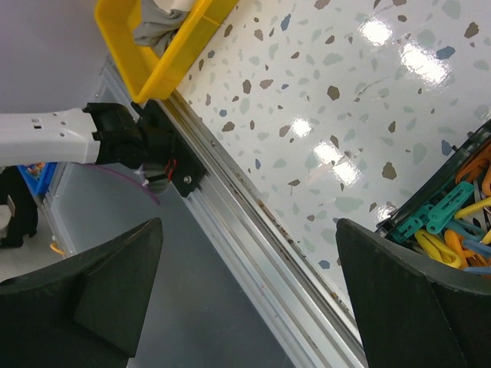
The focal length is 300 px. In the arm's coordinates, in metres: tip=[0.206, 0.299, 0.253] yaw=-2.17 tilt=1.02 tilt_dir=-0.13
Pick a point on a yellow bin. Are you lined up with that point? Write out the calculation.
Yellow bin: pixel (205, 19)
Going straight down, the gripper lands at: (377, 202)
Offset right in the image ≈ -0.228 m
Offset up in the image ≈ 0.261 m
Image right, in the arm's axes = (cos(yaw), sin(yaw)) = (cos(-2.17), sin(-2.17)) = (-0.564, -0.826)
Image up, in the arm's axes = (-sin(yaw), cos(yaw)) = (0.826, -0.564)
Move = offset right × image right + offset up × image up = -0.228 × (-0.564, -0.826) + 0.261 × (0.826, -0.564) = (0.344, 0.041) m
New position = tip + move = (0.206, 0.299) + (0.344, 0.041) = (0.550, 0.340) m
Distance to move = √(0.344² + 0.041²) = 0.346 m
Lined up (within 0.02 m)? 0.346 ≥ 0.02, so no
